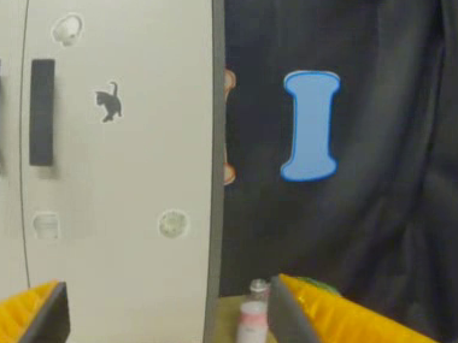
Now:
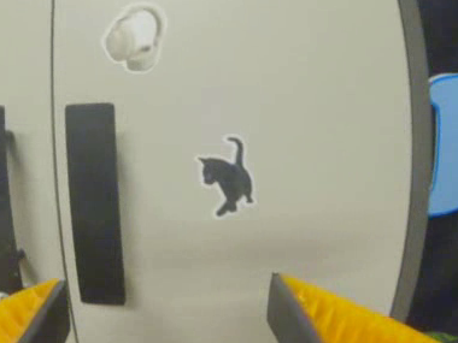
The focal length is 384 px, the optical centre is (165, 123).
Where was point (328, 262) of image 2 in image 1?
[163, 155]
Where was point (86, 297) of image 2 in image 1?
[30, 161]
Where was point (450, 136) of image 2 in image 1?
[305, 120]
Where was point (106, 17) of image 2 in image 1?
[54, 19]
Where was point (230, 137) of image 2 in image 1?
[110, 82]
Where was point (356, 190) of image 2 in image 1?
[177, 114]
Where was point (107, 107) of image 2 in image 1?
[51, 61]
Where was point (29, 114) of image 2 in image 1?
[10, 71]
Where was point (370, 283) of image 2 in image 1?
[191, 172]
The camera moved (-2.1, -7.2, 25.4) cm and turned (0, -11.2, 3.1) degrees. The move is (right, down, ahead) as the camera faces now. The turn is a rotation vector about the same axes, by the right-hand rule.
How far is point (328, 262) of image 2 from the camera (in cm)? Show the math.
Match in image 1: (163, 155)
Lens distortion: too large to triangulate
Depth ~ 25.0 cm
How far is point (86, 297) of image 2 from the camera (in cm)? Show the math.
Match in image 1: (30, 161)
Lens distortion: too large to triangulate
Depth ~ 23.0 cm
